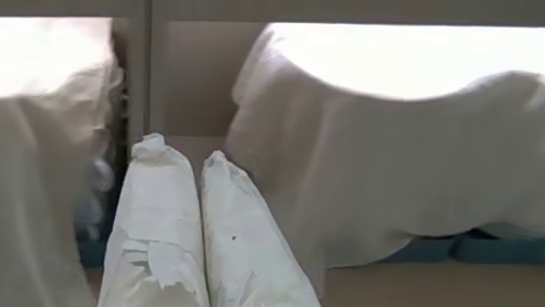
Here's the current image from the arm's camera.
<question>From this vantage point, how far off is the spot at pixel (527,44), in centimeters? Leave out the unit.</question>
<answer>84.3</answer>
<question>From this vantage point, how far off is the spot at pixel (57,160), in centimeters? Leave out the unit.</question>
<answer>75.5</answer>
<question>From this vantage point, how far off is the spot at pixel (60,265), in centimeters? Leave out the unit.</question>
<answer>77.2</answer>
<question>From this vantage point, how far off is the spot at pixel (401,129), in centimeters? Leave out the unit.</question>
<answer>79.0</answer>
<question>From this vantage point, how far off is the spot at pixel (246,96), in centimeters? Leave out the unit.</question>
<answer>84.6</answer>
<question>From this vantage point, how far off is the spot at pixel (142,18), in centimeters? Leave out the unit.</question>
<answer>55.3</answer>
